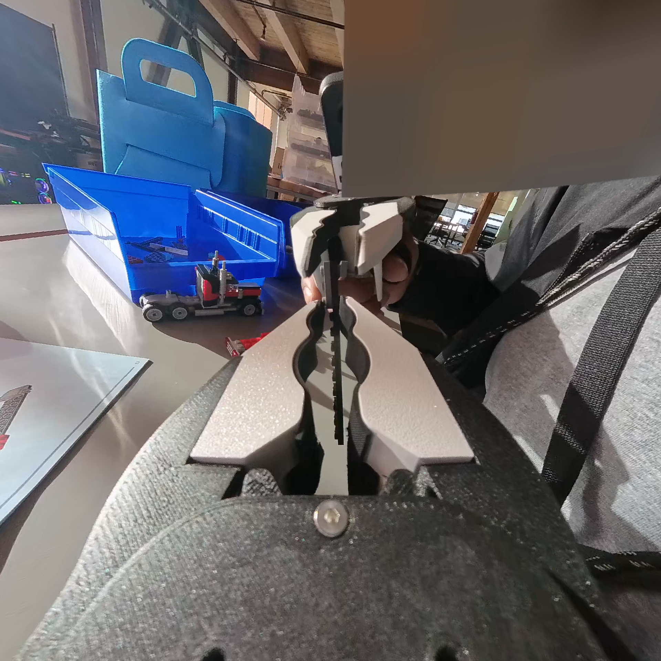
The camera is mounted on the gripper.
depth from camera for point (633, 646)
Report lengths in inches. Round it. ~4 in.
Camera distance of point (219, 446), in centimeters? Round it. ~7 cm.
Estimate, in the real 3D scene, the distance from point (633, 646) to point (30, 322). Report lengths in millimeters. ~440 mm.
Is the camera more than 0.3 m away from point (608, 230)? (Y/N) N.
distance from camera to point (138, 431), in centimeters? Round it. ~19 cm.
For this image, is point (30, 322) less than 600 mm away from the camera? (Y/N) Y.
